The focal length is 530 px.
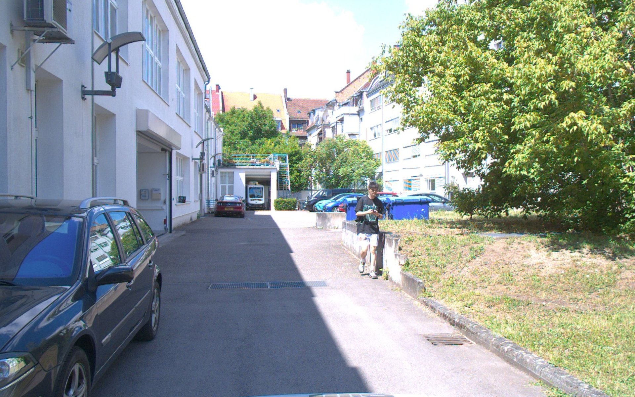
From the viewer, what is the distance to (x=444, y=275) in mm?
8481

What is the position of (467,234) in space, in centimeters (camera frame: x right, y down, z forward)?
(286, 73, 1052)

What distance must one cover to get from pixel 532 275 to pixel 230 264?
6.81 m

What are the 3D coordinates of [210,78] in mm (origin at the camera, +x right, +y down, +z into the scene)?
(-7153, -7085, 34069)

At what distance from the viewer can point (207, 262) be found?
12350 mm

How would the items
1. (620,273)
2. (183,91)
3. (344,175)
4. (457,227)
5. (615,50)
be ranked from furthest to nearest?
(344,175) → (183,91) → (457,227) → (615,50) → (620,273)

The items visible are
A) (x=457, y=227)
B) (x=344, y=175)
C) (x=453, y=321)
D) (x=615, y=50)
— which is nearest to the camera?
(x=453, y=321)

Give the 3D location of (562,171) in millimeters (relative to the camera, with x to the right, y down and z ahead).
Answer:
(4679, -437, 10407)

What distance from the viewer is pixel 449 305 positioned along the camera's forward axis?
737cm

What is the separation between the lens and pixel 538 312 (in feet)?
20.8

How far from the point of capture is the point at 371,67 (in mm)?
11756

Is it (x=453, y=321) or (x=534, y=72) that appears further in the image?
(x=534, y=72)

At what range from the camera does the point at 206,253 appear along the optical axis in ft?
46.9

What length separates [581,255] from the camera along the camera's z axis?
8177mm

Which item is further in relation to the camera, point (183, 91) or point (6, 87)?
point (183, 91)

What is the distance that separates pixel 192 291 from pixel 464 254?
15.1 ft

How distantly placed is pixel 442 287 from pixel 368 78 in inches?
219

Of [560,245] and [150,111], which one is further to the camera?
[150,111]

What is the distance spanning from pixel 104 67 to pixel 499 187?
9.31 m

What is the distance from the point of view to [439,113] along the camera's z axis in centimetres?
1077

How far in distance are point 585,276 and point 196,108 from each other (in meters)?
27.6

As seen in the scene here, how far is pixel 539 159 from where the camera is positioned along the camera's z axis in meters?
8.96

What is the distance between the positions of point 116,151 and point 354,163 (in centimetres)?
4455
